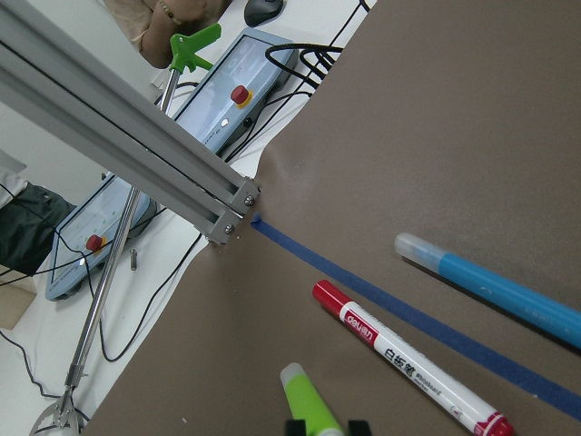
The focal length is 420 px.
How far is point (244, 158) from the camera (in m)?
0.669
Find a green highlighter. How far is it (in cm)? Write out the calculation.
Position in the image: (307, 404)
Edges: (292, 415), (320, 397)
Size in the image = sqrt((320 - 292)**2 + (415 - 397)**2) = 33 px
Physical size ~ 1.6 cm
Distance from the camera = focal length * physical size / size in the image = 420 * 1.6 / 33 = 20.4 cm
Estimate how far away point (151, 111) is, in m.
0.324
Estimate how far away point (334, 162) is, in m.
0.371
